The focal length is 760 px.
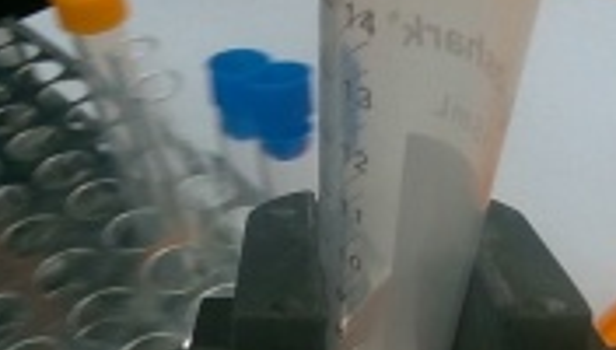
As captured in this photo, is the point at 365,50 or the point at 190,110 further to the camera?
the point at 190,110

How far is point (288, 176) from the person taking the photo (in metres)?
0.19

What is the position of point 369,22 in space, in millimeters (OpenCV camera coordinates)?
(5, -12, 62)

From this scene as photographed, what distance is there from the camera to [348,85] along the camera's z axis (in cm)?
6.8

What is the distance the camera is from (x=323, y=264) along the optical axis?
85mm

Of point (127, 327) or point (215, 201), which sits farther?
point (215, 201)

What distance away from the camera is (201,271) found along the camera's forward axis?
0.21 m

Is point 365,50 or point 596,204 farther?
point 596,204

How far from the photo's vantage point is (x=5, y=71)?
31.4cm

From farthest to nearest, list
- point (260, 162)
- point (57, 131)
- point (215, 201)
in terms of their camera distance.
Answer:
1. point (57, 131)
2. point (215, 201)
3. point (260, 162)

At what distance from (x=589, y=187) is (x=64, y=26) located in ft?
0.71

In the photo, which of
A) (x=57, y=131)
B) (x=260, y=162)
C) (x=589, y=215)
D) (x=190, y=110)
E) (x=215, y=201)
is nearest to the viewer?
(x=260, y=162)

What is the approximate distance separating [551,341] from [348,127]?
0.100ft

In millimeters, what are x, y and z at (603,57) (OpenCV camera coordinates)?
(153, -60, 400)

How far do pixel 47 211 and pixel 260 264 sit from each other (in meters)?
0.17

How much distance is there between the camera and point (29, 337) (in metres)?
0.20

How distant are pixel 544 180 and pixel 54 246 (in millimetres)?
206

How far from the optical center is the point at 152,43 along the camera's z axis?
0.48 meters

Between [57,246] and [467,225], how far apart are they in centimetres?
17.3

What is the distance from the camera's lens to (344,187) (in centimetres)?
7.5

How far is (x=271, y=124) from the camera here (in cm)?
17.9

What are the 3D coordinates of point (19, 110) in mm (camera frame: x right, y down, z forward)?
(-107, -23, 289)
